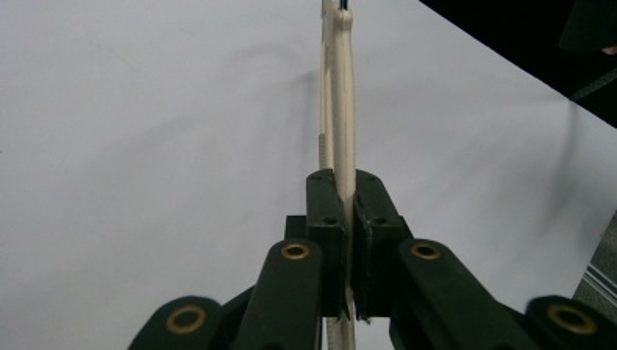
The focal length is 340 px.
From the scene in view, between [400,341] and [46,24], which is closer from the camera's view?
[400,341]

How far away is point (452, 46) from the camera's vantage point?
0.451 m

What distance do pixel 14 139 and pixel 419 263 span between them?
0.889ft

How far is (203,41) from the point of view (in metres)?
0.336

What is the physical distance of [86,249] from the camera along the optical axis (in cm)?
19.2

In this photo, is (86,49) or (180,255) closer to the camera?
(180,255)

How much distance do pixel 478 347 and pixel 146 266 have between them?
0.190 metres

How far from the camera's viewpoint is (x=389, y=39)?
0.423 meters

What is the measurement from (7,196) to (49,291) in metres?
0.070

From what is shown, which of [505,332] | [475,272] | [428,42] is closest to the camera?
[505,332]

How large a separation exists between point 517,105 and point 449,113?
0.106m

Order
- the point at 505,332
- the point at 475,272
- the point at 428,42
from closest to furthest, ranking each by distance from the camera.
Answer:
the point at 505,332
the point at 475,272
the point at 428,42

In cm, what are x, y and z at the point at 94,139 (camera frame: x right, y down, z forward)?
(-15.1, -2.5, 23.8)

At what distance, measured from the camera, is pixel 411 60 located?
15.95 inches

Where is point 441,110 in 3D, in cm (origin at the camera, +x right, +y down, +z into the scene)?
(13.9, -6.8, 35.6)

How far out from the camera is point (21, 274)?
0.581 ft

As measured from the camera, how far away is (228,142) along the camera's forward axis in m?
0.264

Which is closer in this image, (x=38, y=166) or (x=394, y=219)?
(x=394, y=219)

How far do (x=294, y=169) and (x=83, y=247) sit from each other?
145 mm

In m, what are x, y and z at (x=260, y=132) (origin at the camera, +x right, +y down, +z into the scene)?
(-0.040, -0.035, 0.279)

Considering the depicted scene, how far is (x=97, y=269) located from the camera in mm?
187

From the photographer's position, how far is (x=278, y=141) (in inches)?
10.94

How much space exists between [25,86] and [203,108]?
129mm
